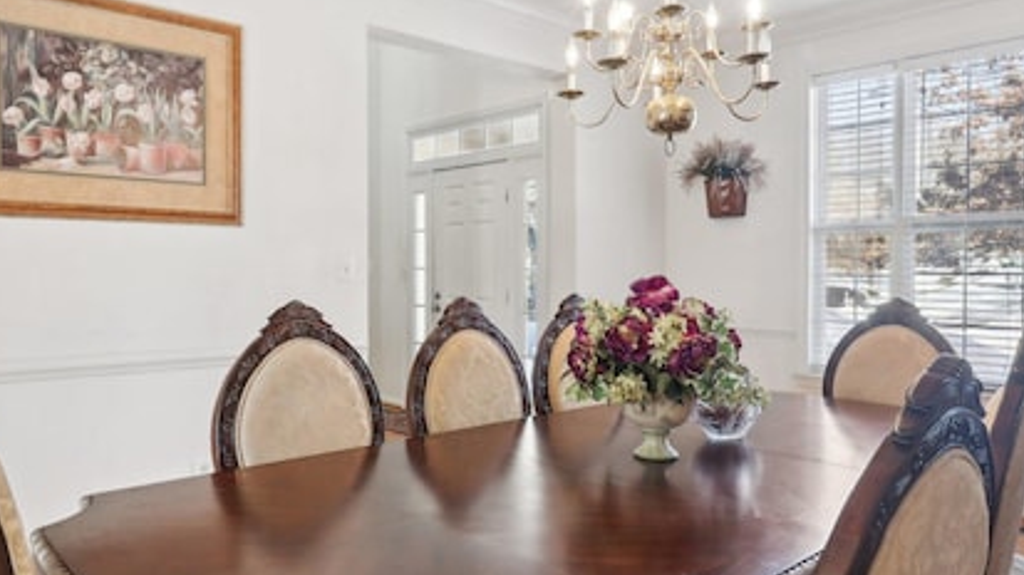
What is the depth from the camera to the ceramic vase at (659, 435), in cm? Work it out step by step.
Edges: (623, 410), (692, 410)
Physical size parallel to the image plane ≈ 15.8 cm
Apparent size = 692 - 623 = 69 px
Focal length ≈ 800 px
Depth = focal length * physical size / apparent size = 800 * 15.8 / 69 = 183.2 cm
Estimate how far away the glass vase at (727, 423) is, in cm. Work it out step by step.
Edges: (694, 416), (759, 416)
Physical size parallel to the image plane ≈ 16.5 cm
Apparent size = 759 - 694 = 65 px
Depth = focal length * physical size / apparent size = 800 * 16.5 / 65 = 203.1 cm
